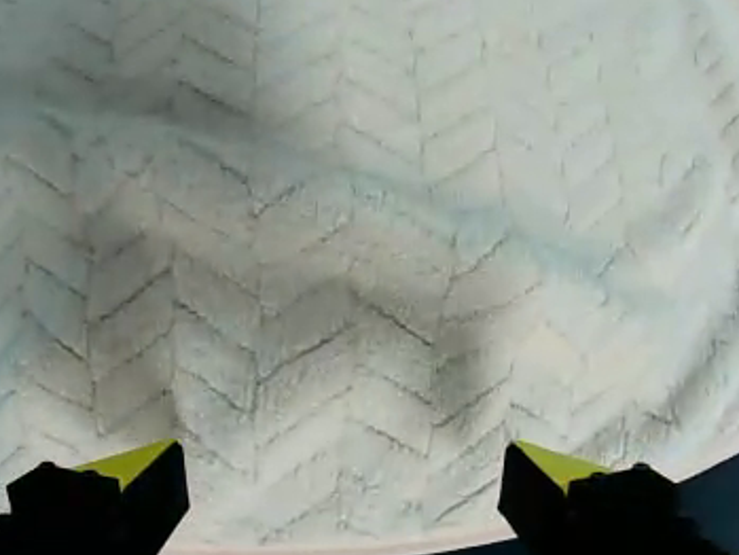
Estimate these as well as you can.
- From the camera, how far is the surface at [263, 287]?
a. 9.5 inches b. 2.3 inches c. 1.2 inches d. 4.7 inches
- d.
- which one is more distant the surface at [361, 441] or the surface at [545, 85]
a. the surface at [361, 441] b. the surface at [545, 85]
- b.
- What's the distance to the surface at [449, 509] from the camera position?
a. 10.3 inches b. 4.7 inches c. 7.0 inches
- b.
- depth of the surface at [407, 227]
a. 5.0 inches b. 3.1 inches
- a.
